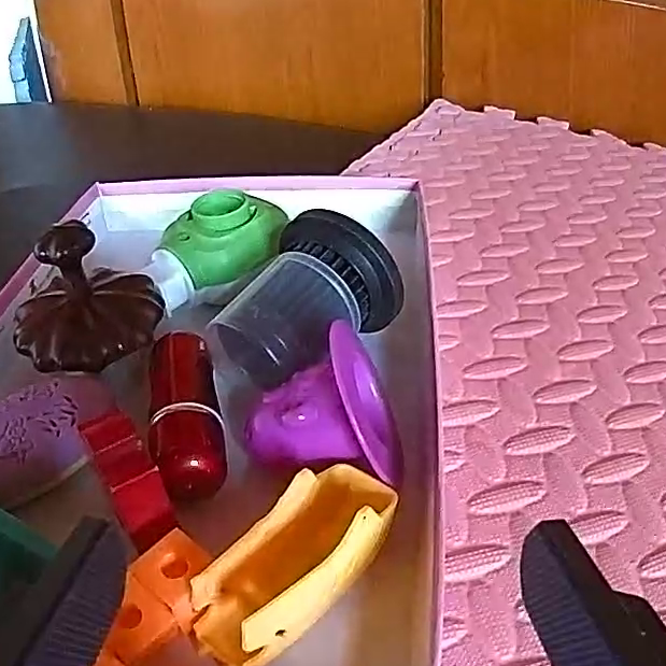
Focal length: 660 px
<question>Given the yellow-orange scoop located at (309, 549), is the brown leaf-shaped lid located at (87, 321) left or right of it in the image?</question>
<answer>left</answer>
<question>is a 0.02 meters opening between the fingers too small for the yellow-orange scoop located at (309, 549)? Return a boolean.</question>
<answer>true</answer>
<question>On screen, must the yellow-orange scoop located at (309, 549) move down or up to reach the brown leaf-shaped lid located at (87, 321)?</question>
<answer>up</answer>
